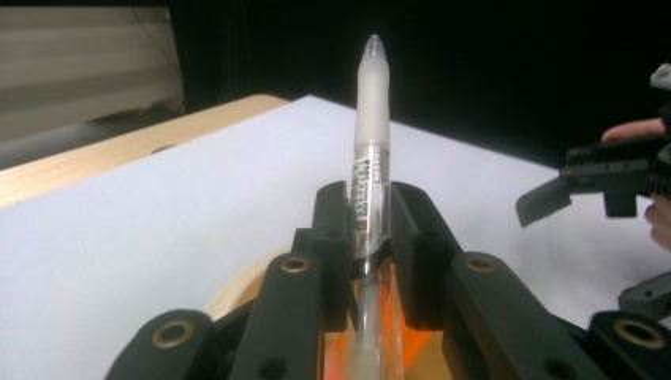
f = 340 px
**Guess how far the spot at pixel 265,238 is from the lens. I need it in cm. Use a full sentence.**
The camera depth at the spot at pixel 265,238 is 26.8 centimetres.

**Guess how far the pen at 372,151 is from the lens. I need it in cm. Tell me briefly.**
The camera depth at the pen at 372,151 is 14.9 centimetres.

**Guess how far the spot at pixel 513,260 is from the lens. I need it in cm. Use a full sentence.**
The camera depth at the spot at pixel 513,260 is 27.9 centimetres.

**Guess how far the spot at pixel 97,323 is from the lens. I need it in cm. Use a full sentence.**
The camera depth at the spot at pixel 97,323 is 19.2 centimetres.

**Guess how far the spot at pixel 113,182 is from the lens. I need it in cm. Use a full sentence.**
The camera depth at the spot at pixel 113,182 is 30.2 centimetres.

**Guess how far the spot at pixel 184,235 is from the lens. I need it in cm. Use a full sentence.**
The camera depth at the spot at pixel 184,235 is 25.9 centimetres.

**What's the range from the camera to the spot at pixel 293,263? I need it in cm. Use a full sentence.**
From the lens, the spot at pixel 293,263 is about 7.4 centimetres away.

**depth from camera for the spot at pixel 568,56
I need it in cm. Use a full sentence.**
The spot at pixel 568,56 is at a depth of 54.4 centimetres.

